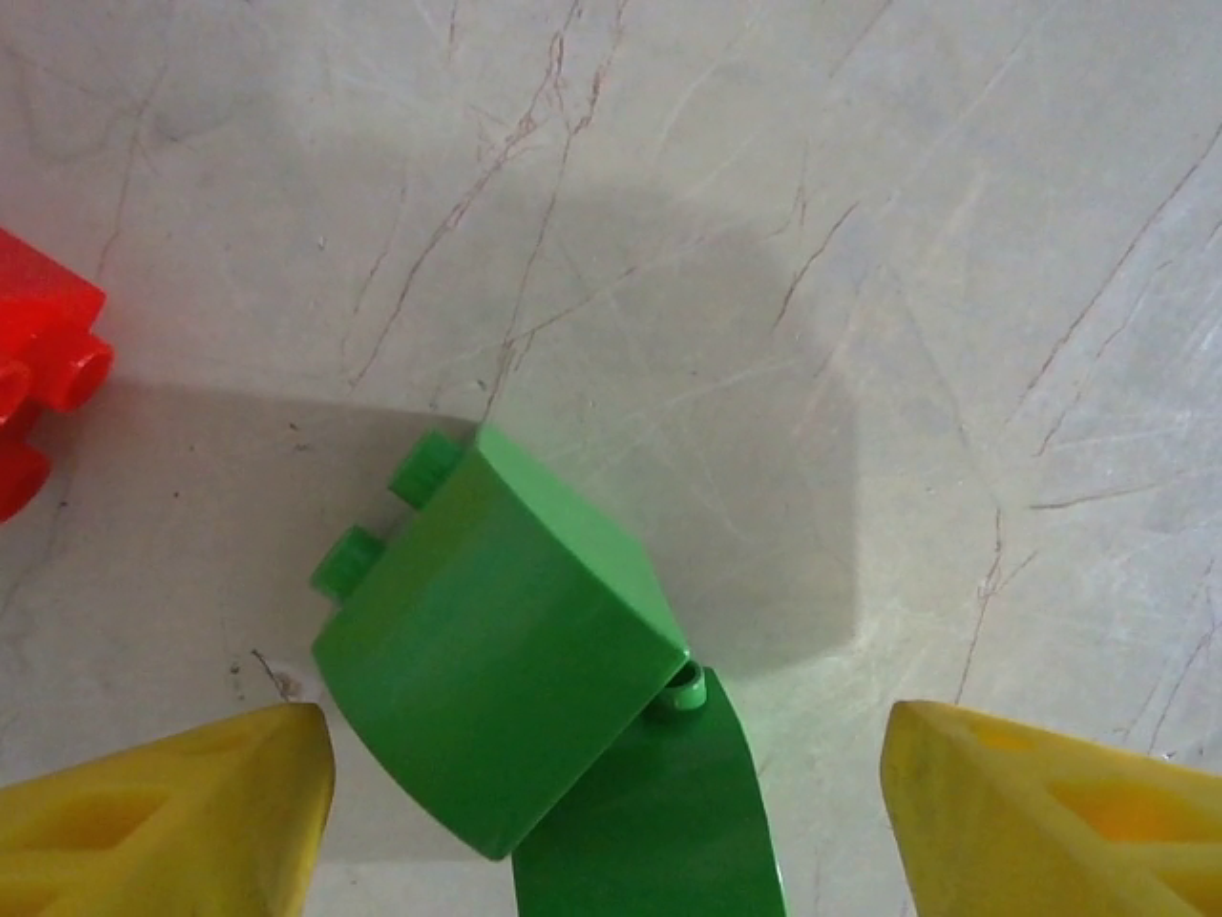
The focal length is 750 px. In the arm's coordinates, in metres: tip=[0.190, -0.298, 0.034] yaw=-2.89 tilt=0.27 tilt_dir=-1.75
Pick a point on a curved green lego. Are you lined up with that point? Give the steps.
Curved green lego: pixel (493, 660)
Where the gripper would land: (606, 745)
Gap right in the image ≈ -0.013 m
Gap up in the image ≈ 0.019 m
Image right, in the arm's axes = (cos(yaw), sin(yaw)) = (cos(-2.89), sin(-2.89)) = (-0.969, -0.249)
Image up, in the arm's axes = (-sin(yaw), cos(yaw)) = (0.249, -0.969)
Move = gap right × image right + gap up × image up = -0.013 × (-0.969, -0.249) + 0.019 × (0.249, -0.969) = (0.017, -0.015) m
New position = tip + move = (0.190, -0.298) + (0.017, -0.015) = (0.207, -0.313) m
Distance to move = √(0.017² + (-0.015)²) = 0.023 m
Lined up (within 0.02 m)? 0.023 ≥ 0.02, so no
